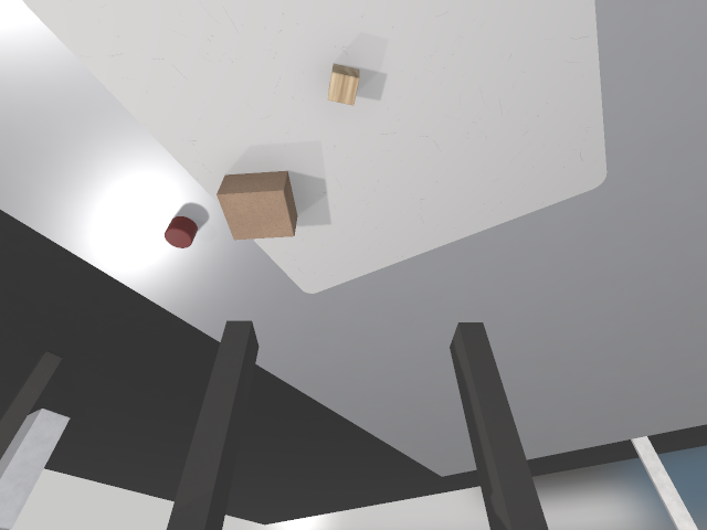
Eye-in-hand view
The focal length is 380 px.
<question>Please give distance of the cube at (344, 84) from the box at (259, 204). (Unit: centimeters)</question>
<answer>About 15.6 cm.</answer>
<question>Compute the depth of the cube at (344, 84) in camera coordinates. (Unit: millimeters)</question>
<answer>About 344 mm.</answer>
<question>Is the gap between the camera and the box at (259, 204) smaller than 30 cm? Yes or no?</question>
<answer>No.</answer>
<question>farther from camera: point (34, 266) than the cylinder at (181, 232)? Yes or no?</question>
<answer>Yes.</answer>
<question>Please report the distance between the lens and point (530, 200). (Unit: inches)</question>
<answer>About 18.4 in.</answer>
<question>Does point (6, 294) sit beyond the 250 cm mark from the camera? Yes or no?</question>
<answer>No.</answer>
